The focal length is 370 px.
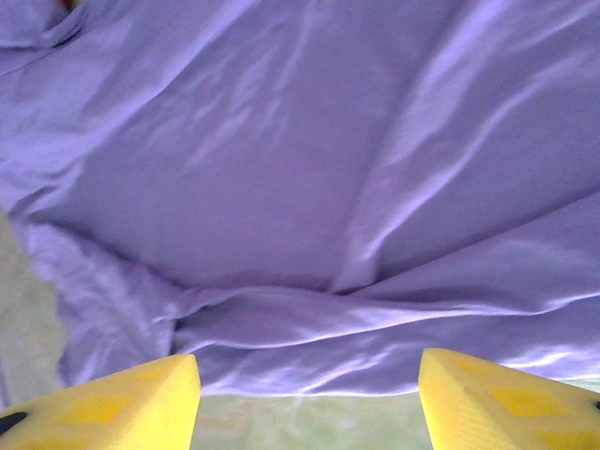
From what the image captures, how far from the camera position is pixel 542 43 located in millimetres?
171

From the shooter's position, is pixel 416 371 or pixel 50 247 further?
pixel 50 247

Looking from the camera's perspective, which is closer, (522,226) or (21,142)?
(522,226)

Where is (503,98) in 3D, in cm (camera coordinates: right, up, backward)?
(10.1, 6.4, -18.1)

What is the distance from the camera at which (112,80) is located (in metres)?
0.28

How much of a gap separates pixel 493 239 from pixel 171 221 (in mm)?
237

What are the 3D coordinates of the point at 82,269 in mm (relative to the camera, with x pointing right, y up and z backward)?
(-207, -41, -342)

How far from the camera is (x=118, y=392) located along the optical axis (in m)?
0.07

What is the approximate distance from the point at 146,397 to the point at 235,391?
0.728ft

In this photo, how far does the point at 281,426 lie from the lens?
0.28 m

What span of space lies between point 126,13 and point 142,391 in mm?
313

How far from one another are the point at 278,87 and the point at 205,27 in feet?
0.24

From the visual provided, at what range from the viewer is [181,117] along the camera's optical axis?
0.28 m

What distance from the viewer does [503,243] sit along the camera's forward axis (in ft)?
0.63

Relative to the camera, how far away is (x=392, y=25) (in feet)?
0.66

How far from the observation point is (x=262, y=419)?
0.29m

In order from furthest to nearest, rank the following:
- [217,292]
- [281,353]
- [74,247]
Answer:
[74,247]
[217,292]
[281,353]

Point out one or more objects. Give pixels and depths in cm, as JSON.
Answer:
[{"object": "cloth ridge", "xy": [309, 319], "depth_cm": 23.1}]
